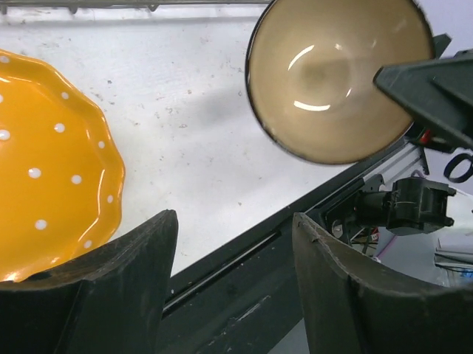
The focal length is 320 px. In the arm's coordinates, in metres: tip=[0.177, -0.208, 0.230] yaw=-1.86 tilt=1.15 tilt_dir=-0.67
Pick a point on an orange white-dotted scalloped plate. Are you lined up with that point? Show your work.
Orange white-dotted scalloped plate: at (30, 169)
Going straight down, the gripper lands at: (121, 218)
Gap right in the picture ≈ -0.068 m
Gap up in the picture ≈ 0.037 m
Picture right, in the arm's axes = (cos(yaw), sin(yaw)) = (cos(-1.86), sin(-1.86)) = (-0.285, -0.958)
Picture up, in the arm's axes = (-sin(yaw), cos(yaw)) = (0.958, -0.285)
Move = gap right × picture right + gap up × picture up = -0.068 × (-0.285, -0.958) + 0.037 × (0.958, -0.285) = (0.055, 0.055) m
New position = tip + move = (0.177, -0.208) + (0.055, 0.055) = (0.232, -0.153) m
Distance to move = √(0.055² + 0.055²) = 0.078 m
Lined up (within 0.02 m)? 0.078 ≥ 0.02, so no
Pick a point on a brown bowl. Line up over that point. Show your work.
Brown bowl: at (324, 42)
Going straight down, the gripper lands at: (121, 218)
Gap right in the picture ≈ 0.094 m
Gap up in the picture ≈ 0.131 m
Picture right, in the arm's axes = (cos(yaw), sin(yaw)) = (cos(-1.86), sin(-1.86)) = (-0.285, -0.958)
Picture up, in the arm's axes = (-sin(yaw), cos(yaw)) = (0.958, -0.285)
Move = gap right × picture right + gap up × picture up = 0.094 × (-0.285, -0.958) + 0.131 × (0.958, -0.285) = (0.099, -0.127) m
New position = tip + move = (0.177, -0.208) + (0.099, -0.127) = (0.276, -0.335) m
Distance to move = √(0.099² + (-0.127)²) = 0.161 m
Lined up before the move (within 0.02 m)? 0.161 ≥ 0.02, so no
